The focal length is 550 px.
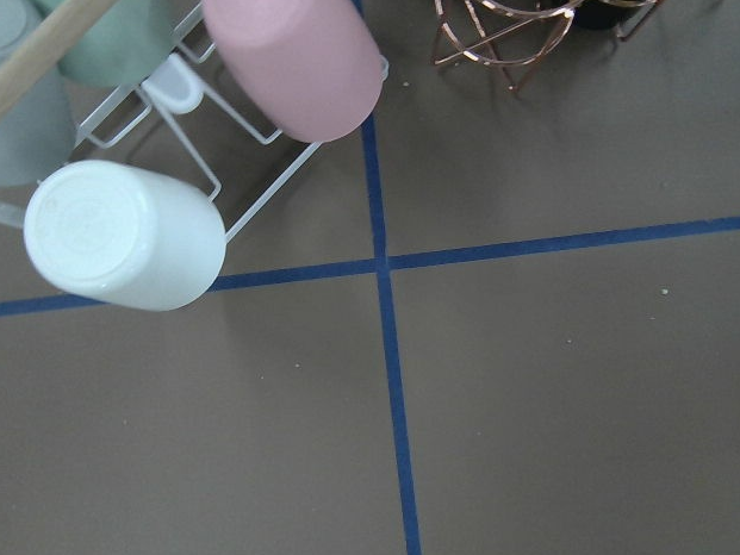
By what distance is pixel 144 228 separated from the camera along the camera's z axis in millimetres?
236

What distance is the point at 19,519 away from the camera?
0.383m

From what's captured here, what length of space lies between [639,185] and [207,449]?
35.7cm

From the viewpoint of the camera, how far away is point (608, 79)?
39.8cm

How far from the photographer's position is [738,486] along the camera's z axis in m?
0.384

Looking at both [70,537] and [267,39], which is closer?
[267,39]

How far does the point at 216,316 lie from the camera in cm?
39.0

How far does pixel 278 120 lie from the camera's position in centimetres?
31.5

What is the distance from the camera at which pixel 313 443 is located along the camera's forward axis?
0.386m

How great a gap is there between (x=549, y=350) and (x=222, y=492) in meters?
0.249

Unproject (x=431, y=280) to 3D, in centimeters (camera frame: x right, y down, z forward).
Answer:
(4.4, 0.2, 39.2)

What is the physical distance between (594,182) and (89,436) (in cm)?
39.7

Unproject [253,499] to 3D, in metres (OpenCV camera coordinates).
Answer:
(-0.081, 0.154, 0.384)

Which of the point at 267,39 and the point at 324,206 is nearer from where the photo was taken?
the point at 267,39

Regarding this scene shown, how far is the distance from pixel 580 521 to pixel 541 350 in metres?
0.120

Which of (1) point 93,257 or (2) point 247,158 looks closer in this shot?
(1) point 93,257

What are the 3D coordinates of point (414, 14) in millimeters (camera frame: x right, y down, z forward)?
(32, -190, 401)

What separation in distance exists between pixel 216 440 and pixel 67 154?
20.8 cm

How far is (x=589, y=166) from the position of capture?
0.395 meters

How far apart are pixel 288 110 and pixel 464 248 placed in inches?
6.40

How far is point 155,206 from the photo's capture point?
24.1 centimetres
